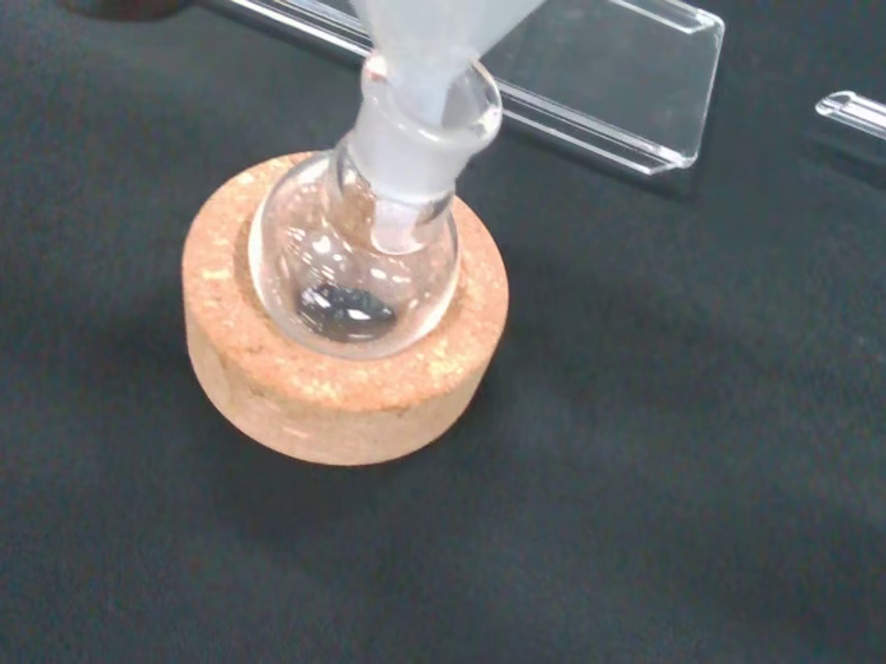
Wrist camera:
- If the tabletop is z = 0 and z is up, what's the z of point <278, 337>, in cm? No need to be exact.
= 3
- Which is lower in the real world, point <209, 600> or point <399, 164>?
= point <209, 600>
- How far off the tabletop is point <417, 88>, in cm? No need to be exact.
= 9
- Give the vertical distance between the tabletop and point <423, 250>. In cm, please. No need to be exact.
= 5
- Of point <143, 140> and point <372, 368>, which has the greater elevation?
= point <372, 368>
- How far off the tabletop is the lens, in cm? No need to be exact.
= 19
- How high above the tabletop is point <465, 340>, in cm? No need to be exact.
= 3
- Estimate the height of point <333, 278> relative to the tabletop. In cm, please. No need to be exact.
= 4
